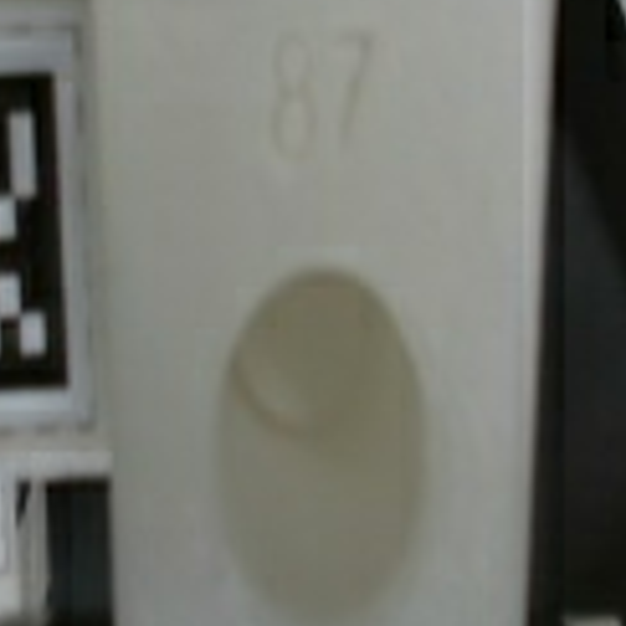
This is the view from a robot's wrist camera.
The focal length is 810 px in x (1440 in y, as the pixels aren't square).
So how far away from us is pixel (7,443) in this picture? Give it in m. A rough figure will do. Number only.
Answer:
0.10
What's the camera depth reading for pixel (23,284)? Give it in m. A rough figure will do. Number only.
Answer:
0.10
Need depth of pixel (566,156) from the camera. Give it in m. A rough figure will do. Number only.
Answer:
0.19
